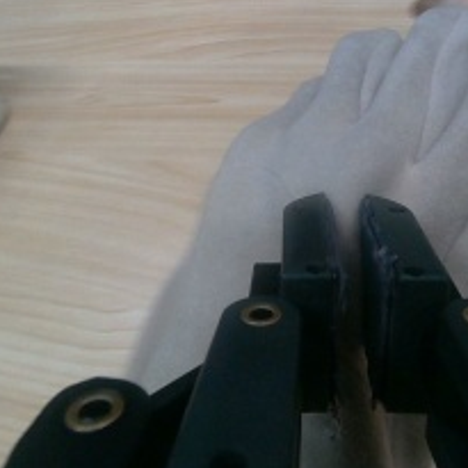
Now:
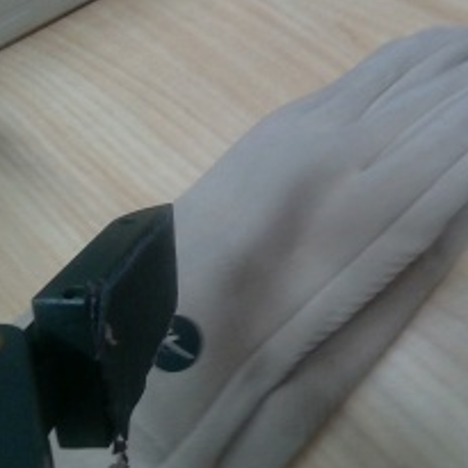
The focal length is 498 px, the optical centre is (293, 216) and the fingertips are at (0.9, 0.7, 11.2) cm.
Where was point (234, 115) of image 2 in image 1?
[98, 284]
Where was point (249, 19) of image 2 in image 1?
[70, 191]
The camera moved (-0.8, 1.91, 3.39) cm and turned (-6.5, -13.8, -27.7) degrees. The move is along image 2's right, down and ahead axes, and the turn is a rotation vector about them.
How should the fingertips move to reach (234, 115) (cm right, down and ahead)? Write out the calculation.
Same point in image 1: (98, 284)
Lens distortion: small
Without the rotation = (98, 284) rotated by (6.5, 13.8, 27.7) degrees = (227, 162)
Shift in y = 162 - 115 = 47 px
Pixels from centre = 162 - 216 = -54 px
Depth = (focal length * move down - pixels from centre * move ahead) / shift = (498 * 1.91 - (-54) * 3.39) / 47 = (951.18 - (-183.06)) / 47 = 1134.24 / 47 = 24.1 cm
Right of the camera = (x - centre x) * depth / focal length = (234 - 293) * 24.1 / 498 = -2.9 cm
Down from the camera = (y - centre y) * depth / focal length = (115 - 216) * 24.1 / 498 = -4.9 cm
From the fingertips = (right, down, depth) - fingertips = (-2.9, -4.9, 24.1) - (0.9, 0.7, 11.2) = (-3.8, -5.6, 12.9) cm
Would closing now pinch that exact spot? no
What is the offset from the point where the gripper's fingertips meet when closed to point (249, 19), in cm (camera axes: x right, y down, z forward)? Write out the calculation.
Same point in image 1: (70, 191)
Lens distortion: small
Without the rotation = (70, 191) rotated by (6.5, 13.8, 27.7) degrees = (243, 70)
Shift in y = 70 - 19 = 51 px
Pixels from centre = 70 - 216 = -146 px
Depth = (focal length * move down - pixels from centre * move ahead) / shift = (498 * 1.91 - (-146) * 3.39) / 51 = (951.18 - (-494.94)) / 51 = 1446.12 / 51 = 28.4 cm
Right of the camera = (x - centre x) * depth / focal length = (249 - 293) * 28.4 / 498 = -2.5 cm
Down from the camera = (y - centre y) * depth / focal length = (19 - 216) * 28.4 / 498 = -11.2 cm
From the fingertips = (right, down, depth) - fingertips = (-2.5, -11.2, 28.4) - (0.9, 0.7, 11.2) = (-3.4, -11.9, 17.2) cm
Would closing now pinch that exact spot? no
